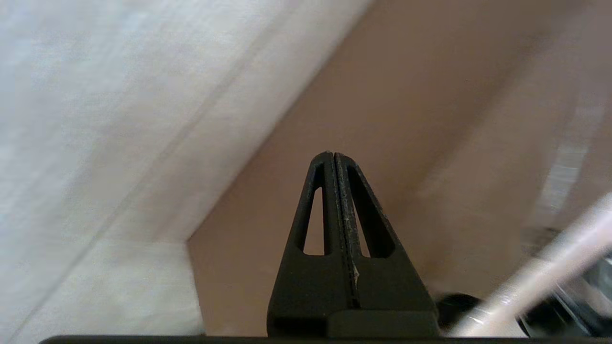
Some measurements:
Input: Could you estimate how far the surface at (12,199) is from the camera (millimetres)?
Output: 152
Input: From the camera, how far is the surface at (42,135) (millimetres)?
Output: 136
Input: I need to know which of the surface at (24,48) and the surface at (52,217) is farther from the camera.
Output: surface at (52,217)
